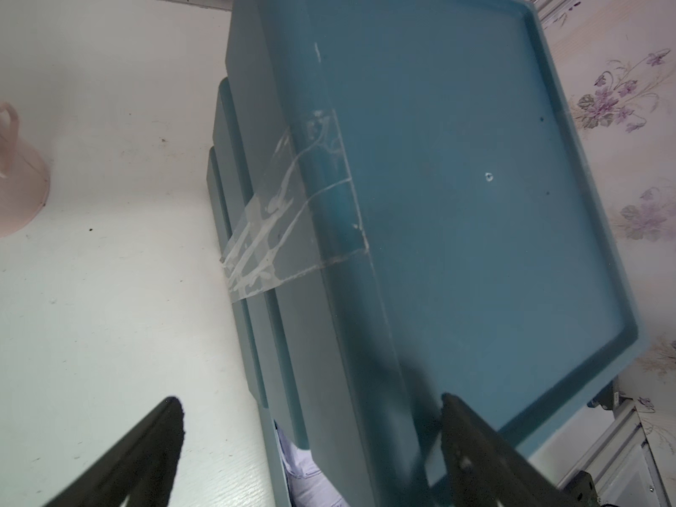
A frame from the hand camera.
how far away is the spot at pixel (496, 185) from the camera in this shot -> About 14.1 cm
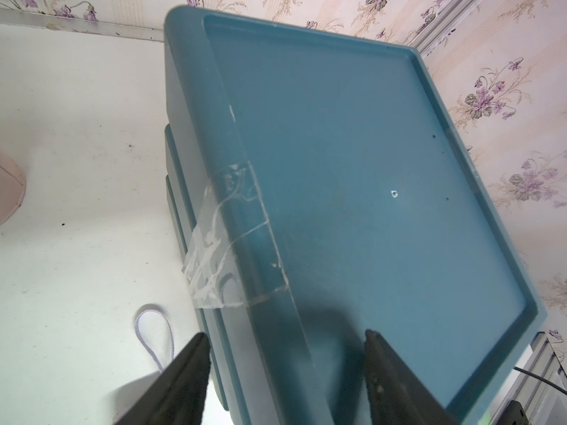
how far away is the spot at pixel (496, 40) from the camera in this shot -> About 52.7 cm
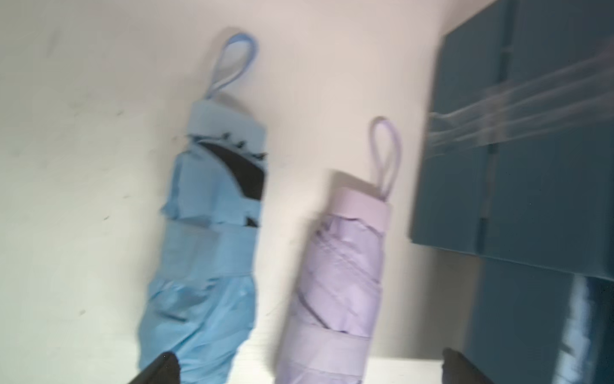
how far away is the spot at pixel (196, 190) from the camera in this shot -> About 17.9 cm
